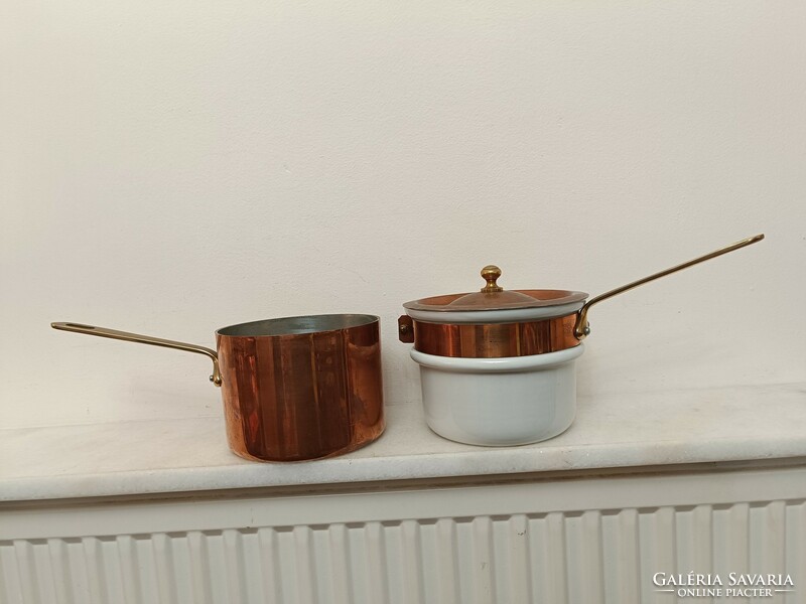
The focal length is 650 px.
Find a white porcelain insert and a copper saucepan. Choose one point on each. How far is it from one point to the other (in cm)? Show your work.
White porcelain insert: pixel (500, 397), depth ~ 54.6 cm
Copper saucepan: pixel (290, 384), depth ~ 53.3 cm
Difference across the image ~ 17.5 cm
Depth difference = 54.6 - 53.3 = 1.3 cm
Total distance = sqrt(difference across the image**2 + depth difference**2) = sqrt(17.5**2 + 1.3**2) = 17.5 cm
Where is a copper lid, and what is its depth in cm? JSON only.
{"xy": [496, 297], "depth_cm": 57.0}
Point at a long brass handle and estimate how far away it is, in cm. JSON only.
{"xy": [581, 314], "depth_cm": 57.3}
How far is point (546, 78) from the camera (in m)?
0.671
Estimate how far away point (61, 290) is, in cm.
68.6
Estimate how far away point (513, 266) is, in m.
0.684
